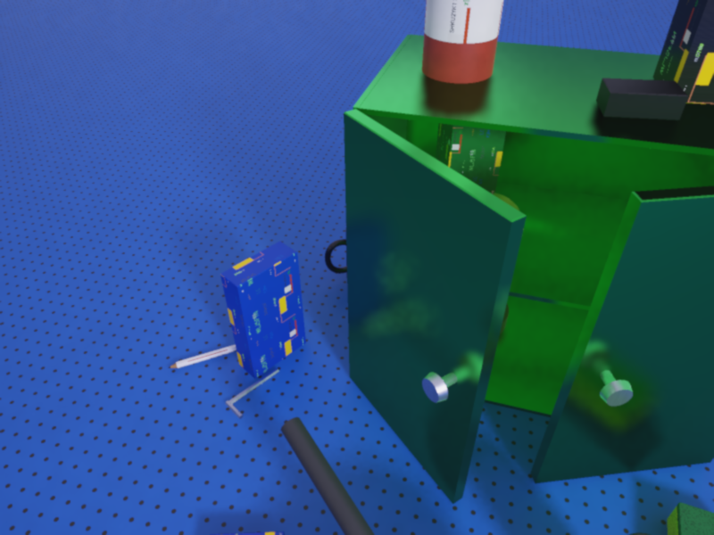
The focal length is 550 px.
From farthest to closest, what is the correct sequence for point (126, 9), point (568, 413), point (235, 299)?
point (126, 9)
point (235, 299)
point (568, 413)

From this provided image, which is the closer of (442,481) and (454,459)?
(454,459)

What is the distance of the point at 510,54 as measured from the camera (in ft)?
2.080

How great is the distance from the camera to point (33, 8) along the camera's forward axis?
227.3 cm

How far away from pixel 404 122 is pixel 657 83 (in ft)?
1.074

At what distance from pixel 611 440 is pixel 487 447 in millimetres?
144

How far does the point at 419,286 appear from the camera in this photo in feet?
1.667

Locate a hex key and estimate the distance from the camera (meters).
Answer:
(246, 391), 0.734 meters

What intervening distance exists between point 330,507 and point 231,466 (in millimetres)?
210

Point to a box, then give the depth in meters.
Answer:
(265, 308), 0.704 meters

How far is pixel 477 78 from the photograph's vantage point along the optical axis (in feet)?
1.859

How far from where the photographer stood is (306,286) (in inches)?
35.66

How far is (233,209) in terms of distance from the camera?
1088 millimetres

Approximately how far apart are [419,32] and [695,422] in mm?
1731

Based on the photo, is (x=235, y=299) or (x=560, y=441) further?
(x=235, y=299)

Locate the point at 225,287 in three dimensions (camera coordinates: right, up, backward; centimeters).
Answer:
(-16.2, -2.5, -67.7)

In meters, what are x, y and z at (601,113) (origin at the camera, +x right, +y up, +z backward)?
(0.226, 0.142, -0.506)

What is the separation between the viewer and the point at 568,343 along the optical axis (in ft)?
2.613

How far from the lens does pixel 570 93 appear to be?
1.786 ft

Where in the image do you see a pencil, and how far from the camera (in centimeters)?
(203,357), 77.7 centimeters
